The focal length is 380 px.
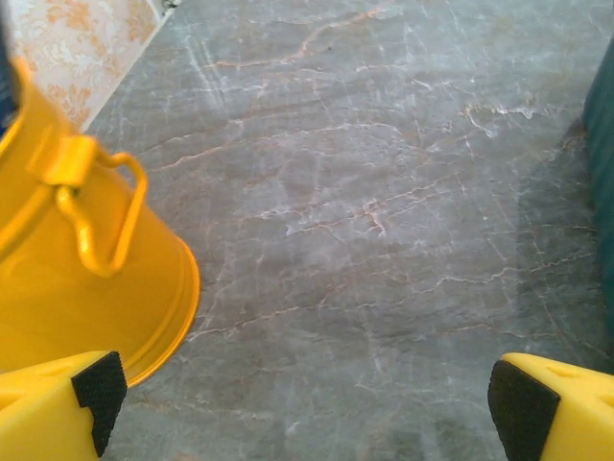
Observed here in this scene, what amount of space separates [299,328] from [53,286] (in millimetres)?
99

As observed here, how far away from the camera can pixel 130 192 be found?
0.476 feet

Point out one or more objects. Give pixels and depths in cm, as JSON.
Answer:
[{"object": "yellow cup", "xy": [86, 269], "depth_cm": 11.9}, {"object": "bare table", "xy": [383, 192], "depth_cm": 20.2}]

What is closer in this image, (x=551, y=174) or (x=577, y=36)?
(x=551, y=174)

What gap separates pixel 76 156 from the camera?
0.358ft

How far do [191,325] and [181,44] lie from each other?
253mm

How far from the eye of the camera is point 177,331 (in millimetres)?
174

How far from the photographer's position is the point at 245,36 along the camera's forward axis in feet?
1.012

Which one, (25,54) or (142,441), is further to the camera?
(25,54)

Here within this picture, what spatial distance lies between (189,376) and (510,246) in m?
0.159

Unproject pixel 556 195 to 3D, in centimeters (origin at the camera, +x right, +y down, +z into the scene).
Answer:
(12.4, -1.8, 18.2)

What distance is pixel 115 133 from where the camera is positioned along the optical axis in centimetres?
27.5

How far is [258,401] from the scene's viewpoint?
0.159m

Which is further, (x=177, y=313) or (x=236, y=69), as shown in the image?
(x=236, y=69)

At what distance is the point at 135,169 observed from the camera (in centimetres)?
14.0

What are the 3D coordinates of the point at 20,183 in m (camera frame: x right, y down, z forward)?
(-0.072, -0.012, 0.096)

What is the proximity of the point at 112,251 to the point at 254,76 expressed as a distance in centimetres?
19.6

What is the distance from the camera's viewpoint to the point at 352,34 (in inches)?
11.10
